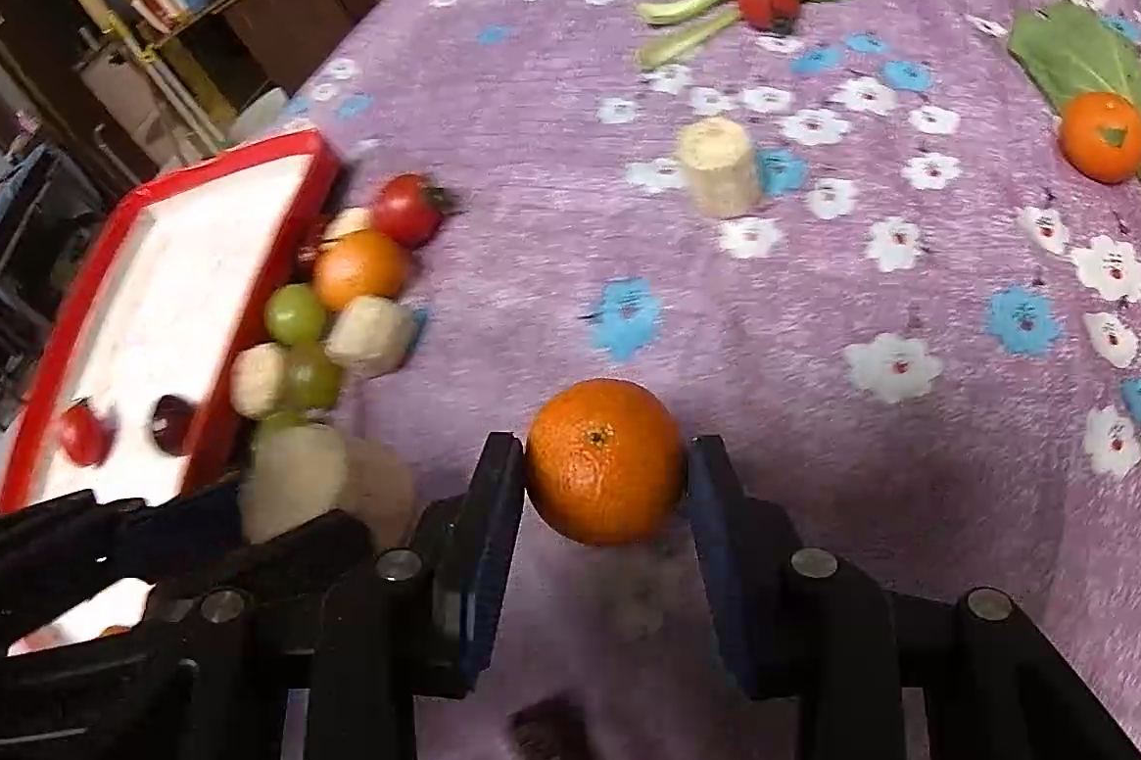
Sliding the dark date over to the leaf would move it in the image in this vertical direction: up.
Looking at the image, the dark date is positioned relative to the corn chunk in this vertical direction: down.
Left/right direction to push the dark date to the leaf: right.
If the robot picked up the corn chunk, it would carry it to the leaf by moving it to the right in the frame.
toward the corn chunk, the camera-relative depth direction for the dark date: farther
The depth of the leaf relative to the dark date, from the camera's perspective: farther.
